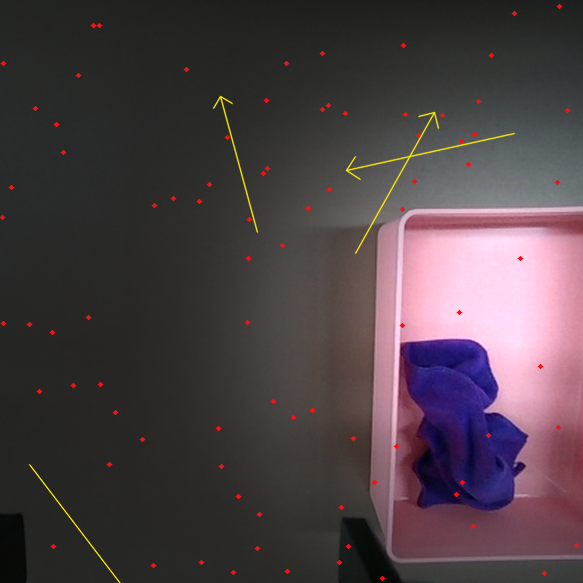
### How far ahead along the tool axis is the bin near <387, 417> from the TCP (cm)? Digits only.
33.4

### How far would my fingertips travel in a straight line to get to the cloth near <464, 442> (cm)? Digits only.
42.5

